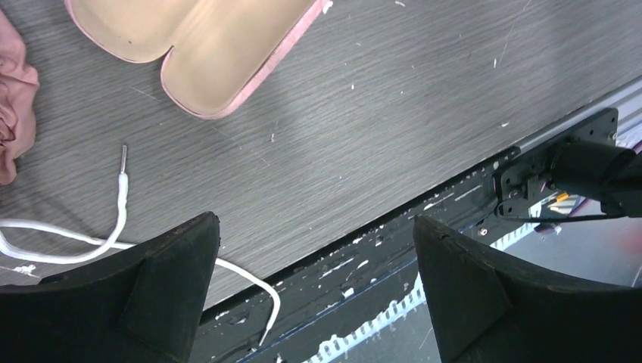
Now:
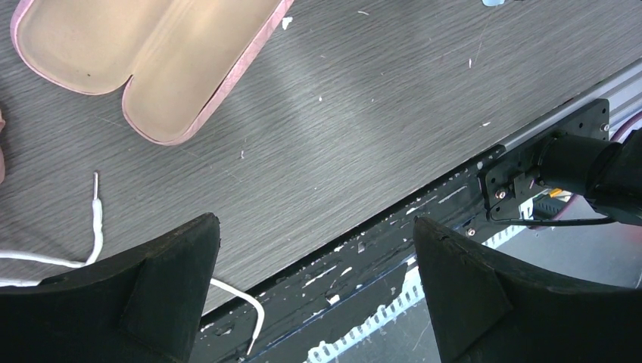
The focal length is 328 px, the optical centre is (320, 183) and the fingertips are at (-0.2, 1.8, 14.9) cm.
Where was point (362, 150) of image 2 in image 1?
[387, 142]
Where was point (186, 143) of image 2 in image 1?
[223, 119]
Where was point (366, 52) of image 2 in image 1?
[400, 43]
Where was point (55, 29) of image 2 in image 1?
out of view
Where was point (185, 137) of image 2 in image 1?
[226, 112]
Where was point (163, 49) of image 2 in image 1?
[205, 22]
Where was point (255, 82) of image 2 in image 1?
[291, 64]
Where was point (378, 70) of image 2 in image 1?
[409, 63]
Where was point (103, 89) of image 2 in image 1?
[143, 58]
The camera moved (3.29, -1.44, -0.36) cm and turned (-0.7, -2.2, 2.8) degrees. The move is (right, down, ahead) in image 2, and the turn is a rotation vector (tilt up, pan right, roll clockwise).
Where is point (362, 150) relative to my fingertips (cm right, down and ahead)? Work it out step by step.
Same point in image 1: (387, 142)
Lens distortion: small
With the camera's turn undone = (387, 142) rotated by (0.7, 2.2, -2.8) degrees = (398, 134)
Parallax in x = 398 − 362 = 36 px
Pixels from centre = 398 − 320 = 78 px
Depth = (focal length × move right − pixels from centre × move ahead) ÷ parallax = (328 × 3.29 − 78 × (-0.36)) ÷ 36 = (1079.12 − (-28.08)) ÷ 36 = 1107.2 ÷ 36 = 30.8 cm
Right of the camera = (x − centre x) × depth ÷ focal length = (362 − 320) × 30.8 ÷ 328 = 3.9 cm
Down from the camera = (y − centre y) × depth ÷ focal length = (150 − 183) × 30.8 ÷ 328 = -3.1 cm
From the fingertips = (right, down, depth) − fingertips = (3.9, -3.1, 30.8) − (-0.2, 1.8, 14.9) = (4.1, -4.9, 15.9) cm
Would closing now pinch that exact spot? no
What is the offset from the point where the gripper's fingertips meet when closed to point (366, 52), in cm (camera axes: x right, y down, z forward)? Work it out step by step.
Same point in image 1: (400, 43)
Lens distortion: small
With the camera's turn undone = (400, 43) rotated by (0.7, 2.2, -2.8) degrees = (407, 33)
Parallax in x = 407 − 366 = 41 px
Pixels from centre = 407 − 320 = 87 px
Depth = (focal length × move right − pixels from centre × move ahead) ÷ parallax = (328 × 3.29 − 87 × (-0.36)) ÷ 41 = (1079.12 − (-31.32)) ÷ 41 = 1110.44 ÷ 41 = 27.1 cm
Right of the camera = (x − centre x) × depth ÷ focal length = (366 − 320) × 27.1 ÷ 328 = 3.8 cm
Down from the camera = (y − centre y) × depth ÷ focal length = (52 − 183) × 27.1 ÷ 328 = -10.8 cm
From the fingertips = (right, down, depth) − fingertips = (3.8, -10.8, 27.1) − (-0.2, 1.8, 14.9) = (4.0, -12.6, 12.2) cm
Would closing now pinch that exact spot? no
